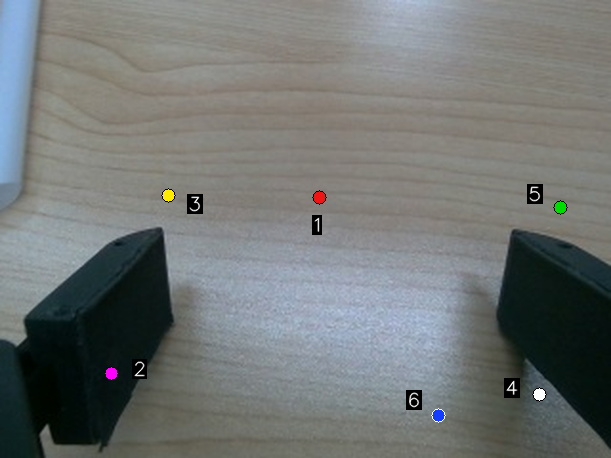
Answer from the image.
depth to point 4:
9.8 centimeters.
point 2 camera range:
6.6 centimeters.
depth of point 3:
11.9 centimeters.
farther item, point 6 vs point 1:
Point 1.
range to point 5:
12.1 centimeters.
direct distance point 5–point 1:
7.0 centimeters.
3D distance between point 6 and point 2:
7.1 centimeters.
